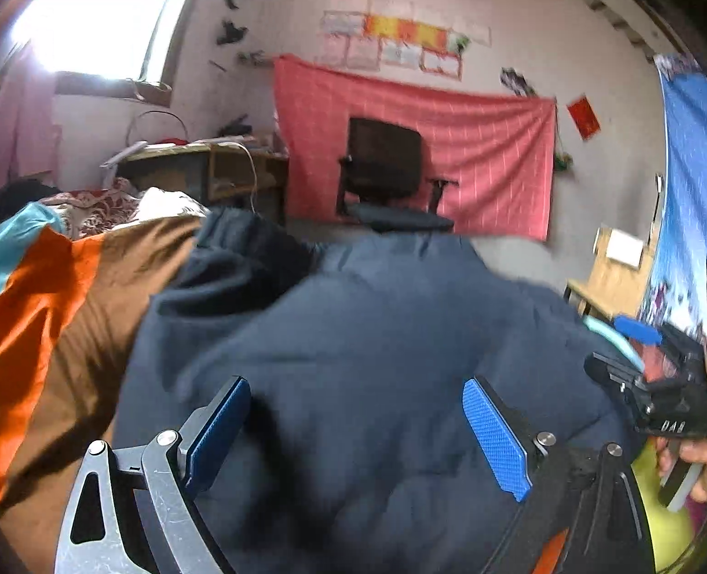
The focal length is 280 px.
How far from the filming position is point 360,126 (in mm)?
1318

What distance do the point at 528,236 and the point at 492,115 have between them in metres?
0.877

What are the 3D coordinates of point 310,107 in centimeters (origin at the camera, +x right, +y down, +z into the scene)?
(-24.3, -102.5, 135.5)

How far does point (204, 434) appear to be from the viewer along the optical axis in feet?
0.227

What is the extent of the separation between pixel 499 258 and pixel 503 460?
6.535 ft

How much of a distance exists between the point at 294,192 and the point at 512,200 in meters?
1.407

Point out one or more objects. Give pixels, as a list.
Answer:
- large navy padded jacket [353, 323]

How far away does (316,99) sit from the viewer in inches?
52.73

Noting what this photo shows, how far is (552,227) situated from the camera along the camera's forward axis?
165.8cm

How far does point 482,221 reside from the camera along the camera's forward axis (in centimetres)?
167.6

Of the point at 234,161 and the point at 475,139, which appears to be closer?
the point at 234,161

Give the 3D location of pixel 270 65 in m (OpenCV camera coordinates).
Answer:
(-0.494, -1.342, 1.253)

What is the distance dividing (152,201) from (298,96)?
1.239m

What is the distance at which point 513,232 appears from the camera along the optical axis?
5.596 ft

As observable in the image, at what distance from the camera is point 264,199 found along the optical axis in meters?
1.556

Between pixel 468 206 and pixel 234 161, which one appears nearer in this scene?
pixel 234 161

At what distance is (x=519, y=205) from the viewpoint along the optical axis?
162.9cm

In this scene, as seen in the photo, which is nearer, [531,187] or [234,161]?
[234,161]
